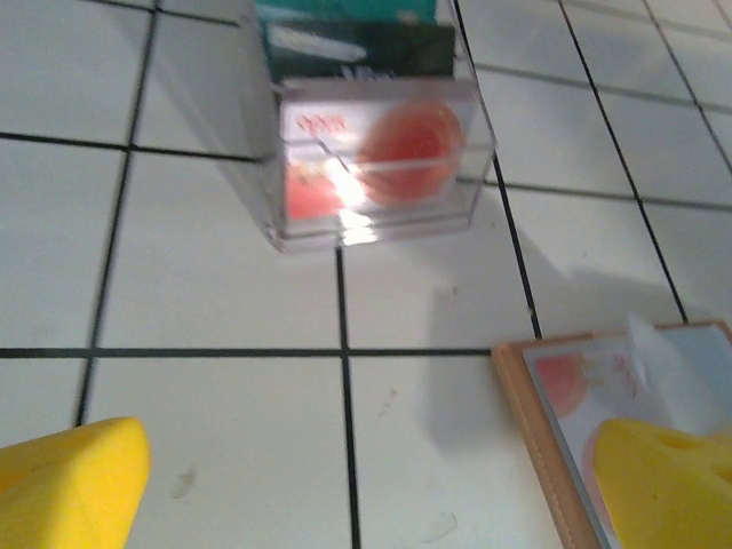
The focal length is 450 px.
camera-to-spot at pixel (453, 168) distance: 8.8 inches.
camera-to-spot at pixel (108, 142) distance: 8.4 inches.
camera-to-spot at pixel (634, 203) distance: 11.3 inches.
